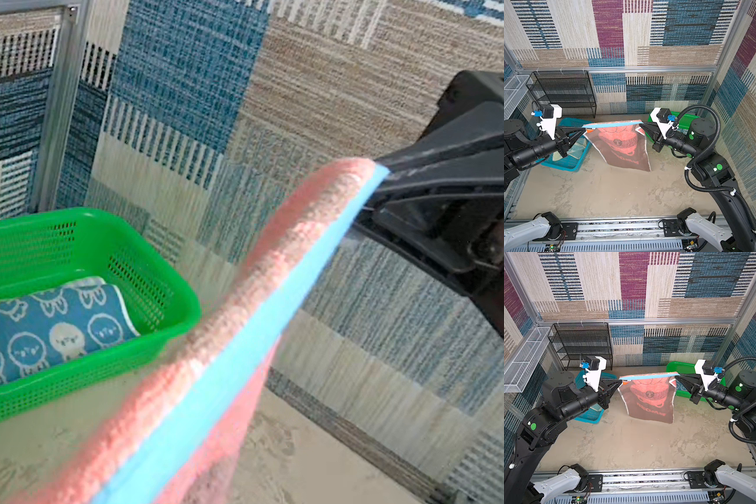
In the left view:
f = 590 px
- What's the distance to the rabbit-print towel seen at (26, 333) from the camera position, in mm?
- It's 714 mm away.
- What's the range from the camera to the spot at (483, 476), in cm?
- Estimated at 87.0 cm.
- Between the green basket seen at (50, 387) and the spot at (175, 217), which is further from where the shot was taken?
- Farther: the spot at (175, 217)
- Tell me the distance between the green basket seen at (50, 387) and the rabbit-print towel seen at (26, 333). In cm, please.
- Approximately 8.5 cm.
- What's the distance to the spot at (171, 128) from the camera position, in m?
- Depth: 0.878 m.
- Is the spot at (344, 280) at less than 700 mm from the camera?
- no
